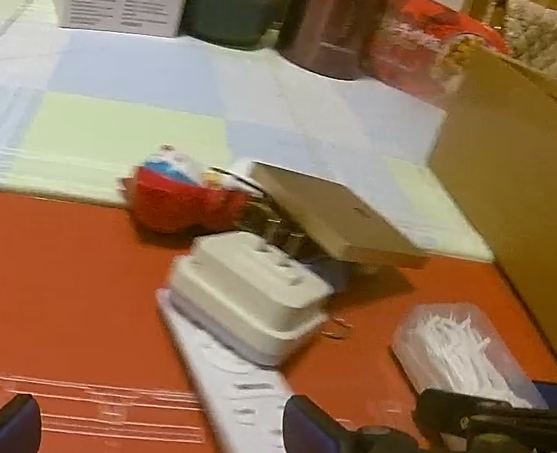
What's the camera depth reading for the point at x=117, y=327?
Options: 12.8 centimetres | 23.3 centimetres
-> 23.3 centimetres
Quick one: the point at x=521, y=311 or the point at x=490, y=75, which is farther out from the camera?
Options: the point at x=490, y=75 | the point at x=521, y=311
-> the point at x=490, y=75
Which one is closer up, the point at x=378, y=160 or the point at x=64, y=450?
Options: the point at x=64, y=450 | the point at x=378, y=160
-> the point at x=64, y=450
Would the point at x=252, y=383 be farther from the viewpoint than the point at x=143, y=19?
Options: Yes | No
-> No
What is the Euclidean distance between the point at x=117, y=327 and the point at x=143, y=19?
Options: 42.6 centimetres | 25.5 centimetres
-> 42.6 centimetres
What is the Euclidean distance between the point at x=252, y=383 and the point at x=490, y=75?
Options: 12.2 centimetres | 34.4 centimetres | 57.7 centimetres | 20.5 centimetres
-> 34.4 centimetres
